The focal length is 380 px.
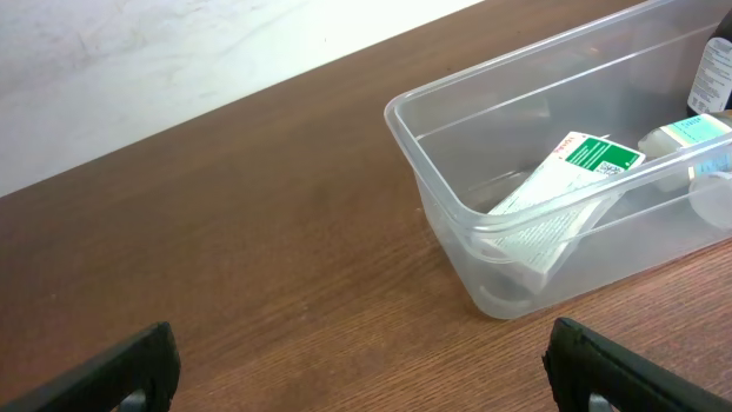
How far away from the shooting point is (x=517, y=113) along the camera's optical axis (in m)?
0.272

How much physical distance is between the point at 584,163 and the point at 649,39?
0.341ft

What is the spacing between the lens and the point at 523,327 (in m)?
0.223

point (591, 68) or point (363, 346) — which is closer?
point (363, 346)

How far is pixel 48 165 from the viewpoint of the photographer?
539 mm

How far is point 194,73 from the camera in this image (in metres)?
0.532

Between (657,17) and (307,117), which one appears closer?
(657,17)

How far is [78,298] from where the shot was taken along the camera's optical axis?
0.340 m

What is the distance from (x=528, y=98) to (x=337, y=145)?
0.668 feet

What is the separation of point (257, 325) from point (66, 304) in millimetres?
201

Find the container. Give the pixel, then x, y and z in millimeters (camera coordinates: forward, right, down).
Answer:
[459,218], at (168, 41, 5)

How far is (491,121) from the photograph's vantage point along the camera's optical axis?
0.269 meters

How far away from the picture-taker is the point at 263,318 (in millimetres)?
274

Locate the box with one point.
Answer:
(565, 181)

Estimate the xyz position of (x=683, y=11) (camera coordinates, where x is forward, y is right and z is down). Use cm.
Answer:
(26.0, 21.8, -13.4)

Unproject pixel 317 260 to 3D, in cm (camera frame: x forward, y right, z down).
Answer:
(30.0, -3.8, 4.3)

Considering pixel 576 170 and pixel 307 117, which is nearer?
pixel 576 170

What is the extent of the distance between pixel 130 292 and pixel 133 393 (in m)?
0.296

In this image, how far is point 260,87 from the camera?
1.872 feet
